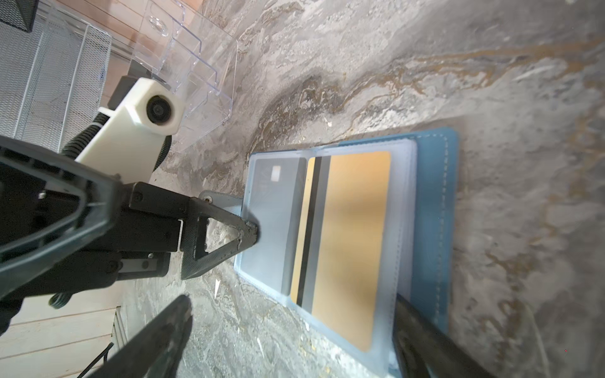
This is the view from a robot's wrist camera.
In the eye-in-hand camera, the up/down gap between the gripper's aim and the gold credit card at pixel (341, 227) is 1.7 centimetres up.
Ignoring sideways offset, the gold credit card is ahead of the fingertips along the gripper's pointing direction by 3.0 centimetres.
